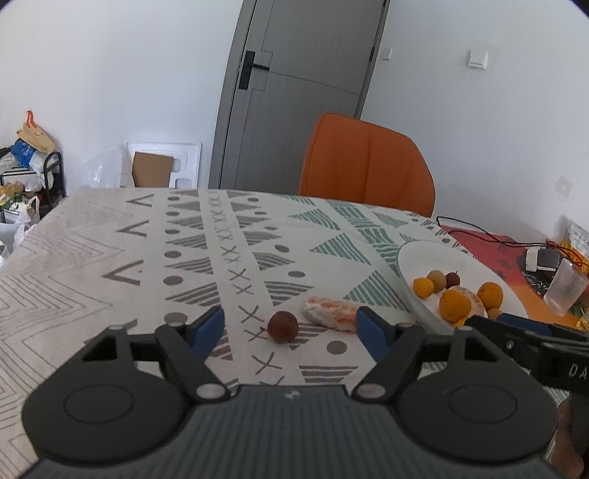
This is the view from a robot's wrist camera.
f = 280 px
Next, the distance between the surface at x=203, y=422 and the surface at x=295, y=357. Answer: 15.9 cm
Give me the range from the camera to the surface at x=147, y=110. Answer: 122.7 cm
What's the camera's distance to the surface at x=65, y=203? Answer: 29.9 cm
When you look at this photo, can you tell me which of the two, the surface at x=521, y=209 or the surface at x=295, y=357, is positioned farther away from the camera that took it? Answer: The surface at x=521, y=209
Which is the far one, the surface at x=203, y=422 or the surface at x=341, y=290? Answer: The surface at x=341, y=290
